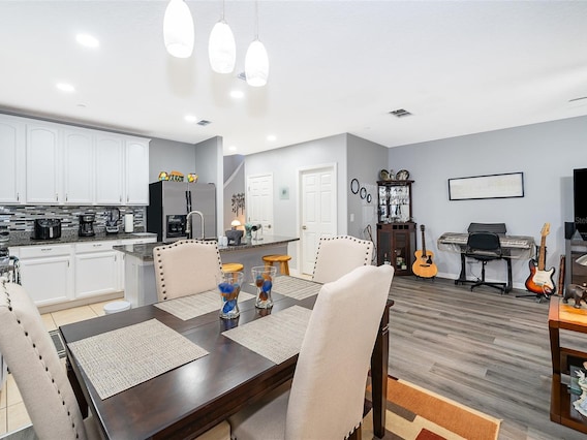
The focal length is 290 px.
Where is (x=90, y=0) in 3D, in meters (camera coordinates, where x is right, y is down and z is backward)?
(-1.29, -1.39, -1.79)

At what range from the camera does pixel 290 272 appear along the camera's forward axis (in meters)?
6.01

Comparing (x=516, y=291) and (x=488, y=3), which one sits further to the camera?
(x=516, y=291)

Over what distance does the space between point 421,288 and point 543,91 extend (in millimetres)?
3015

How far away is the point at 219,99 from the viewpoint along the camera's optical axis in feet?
11.3

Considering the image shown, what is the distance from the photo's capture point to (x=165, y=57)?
8.19 feet

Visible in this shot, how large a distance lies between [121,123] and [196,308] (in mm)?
3842

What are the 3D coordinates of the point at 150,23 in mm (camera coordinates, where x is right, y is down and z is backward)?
(-1024, -1402, -2026)

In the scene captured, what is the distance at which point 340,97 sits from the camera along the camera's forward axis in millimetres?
3462

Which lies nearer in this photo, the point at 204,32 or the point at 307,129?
the point at 204,32

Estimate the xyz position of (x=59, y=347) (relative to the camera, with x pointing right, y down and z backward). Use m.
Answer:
(-2.27, 1.24, -2.72)

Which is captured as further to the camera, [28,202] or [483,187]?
[483,187]

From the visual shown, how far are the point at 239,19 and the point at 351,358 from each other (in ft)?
7.28

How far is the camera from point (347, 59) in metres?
2.59

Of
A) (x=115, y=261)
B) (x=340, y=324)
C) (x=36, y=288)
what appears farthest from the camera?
(x=115, y=261)

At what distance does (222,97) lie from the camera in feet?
11.1

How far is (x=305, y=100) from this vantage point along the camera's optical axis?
3521mm

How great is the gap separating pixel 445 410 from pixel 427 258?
12.1 feet

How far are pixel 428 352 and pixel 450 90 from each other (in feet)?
9.13

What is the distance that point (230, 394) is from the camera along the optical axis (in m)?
0.86

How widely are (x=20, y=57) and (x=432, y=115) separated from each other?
4658 millimetres

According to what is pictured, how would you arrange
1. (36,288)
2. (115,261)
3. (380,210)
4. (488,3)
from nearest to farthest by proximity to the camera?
(488,3)
(36,288)
(115,261)
(380,210)

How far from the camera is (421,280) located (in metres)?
5.33
